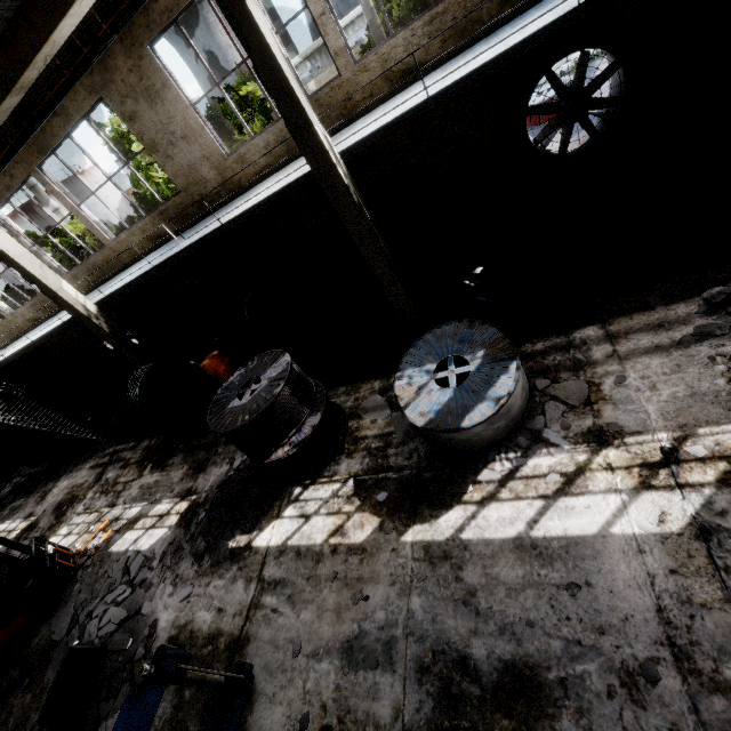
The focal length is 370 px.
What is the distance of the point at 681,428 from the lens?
466 centimetres

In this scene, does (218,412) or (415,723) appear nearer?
(415,723)

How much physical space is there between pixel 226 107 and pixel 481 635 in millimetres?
29357

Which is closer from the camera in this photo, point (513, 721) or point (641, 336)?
point (513, 721)

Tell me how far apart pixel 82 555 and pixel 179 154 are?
11.0 metres

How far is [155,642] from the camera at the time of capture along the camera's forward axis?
6559 mm

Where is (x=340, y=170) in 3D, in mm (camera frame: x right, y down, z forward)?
(-463, -3676, 6898)

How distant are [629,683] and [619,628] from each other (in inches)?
17.1

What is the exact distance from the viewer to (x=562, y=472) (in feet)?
16.5

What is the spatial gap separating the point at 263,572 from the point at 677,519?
6.08 meters

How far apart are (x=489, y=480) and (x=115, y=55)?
1234cm

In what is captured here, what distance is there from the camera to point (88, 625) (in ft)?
24.0

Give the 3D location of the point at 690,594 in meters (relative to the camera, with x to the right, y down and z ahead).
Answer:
(3.25, 2.29, 3.65)

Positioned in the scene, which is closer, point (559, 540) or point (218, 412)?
point (559, 540)

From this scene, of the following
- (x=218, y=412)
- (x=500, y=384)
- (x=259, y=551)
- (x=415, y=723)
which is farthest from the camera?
(x=218, y=412)

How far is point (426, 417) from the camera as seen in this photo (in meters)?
5.68

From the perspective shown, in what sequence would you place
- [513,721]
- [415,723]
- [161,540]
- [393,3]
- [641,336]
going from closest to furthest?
[513,721] → [415,723] → [641,336] → [161,540] → [393,3]

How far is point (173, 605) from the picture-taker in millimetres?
6930

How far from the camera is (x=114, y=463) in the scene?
12492 millimetres

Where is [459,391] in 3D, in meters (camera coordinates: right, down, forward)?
(1.45, 0.40, 5.64)

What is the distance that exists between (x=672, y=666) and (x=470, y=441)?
3.04m

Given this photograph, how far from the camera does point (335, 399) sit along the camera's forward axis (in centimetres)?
870

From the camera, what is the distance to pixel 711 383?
4.85 m
